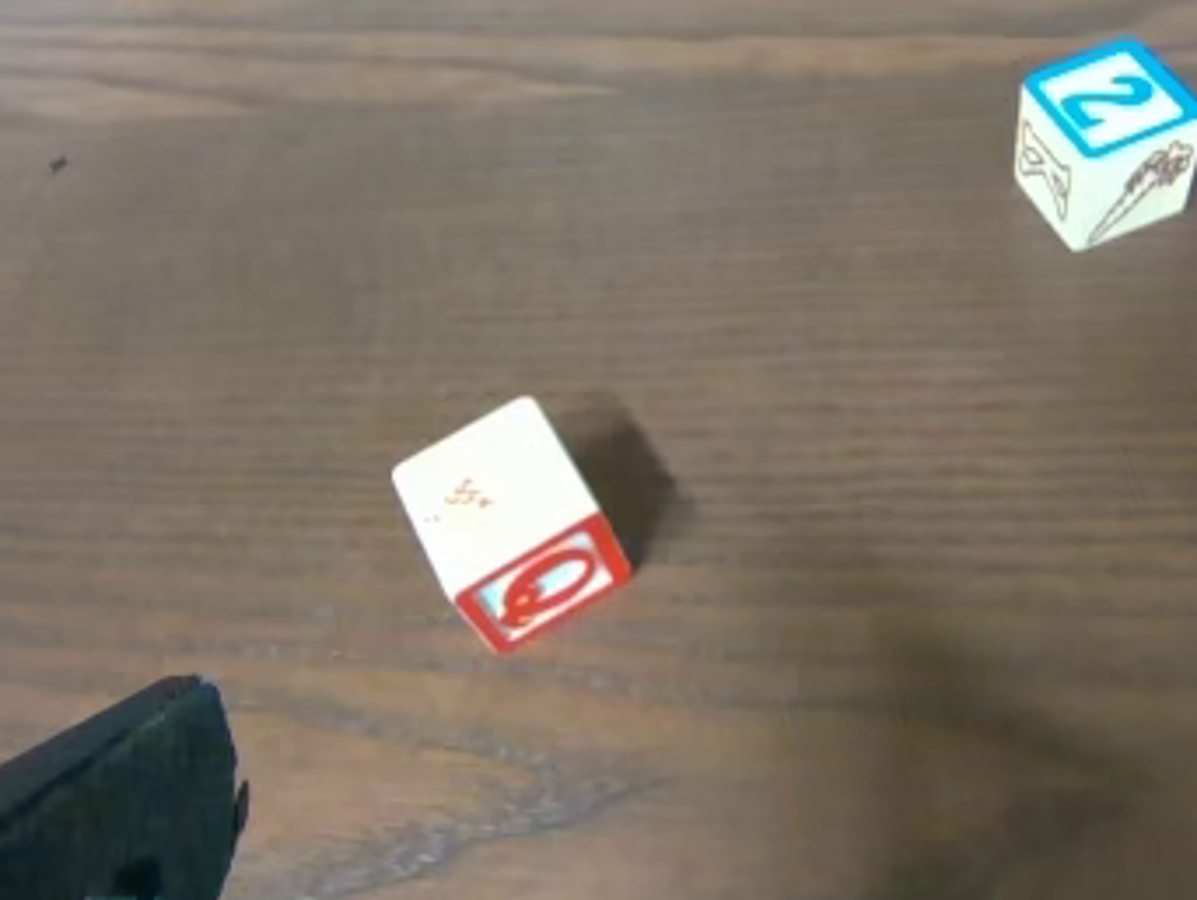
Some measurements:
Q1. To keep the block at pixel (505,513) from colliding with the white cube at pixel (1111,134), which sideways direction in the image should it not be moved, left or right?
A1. right

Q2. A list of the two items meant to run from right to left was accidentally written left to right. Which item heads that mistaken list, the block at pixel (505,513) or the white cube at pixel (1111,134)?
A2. the block

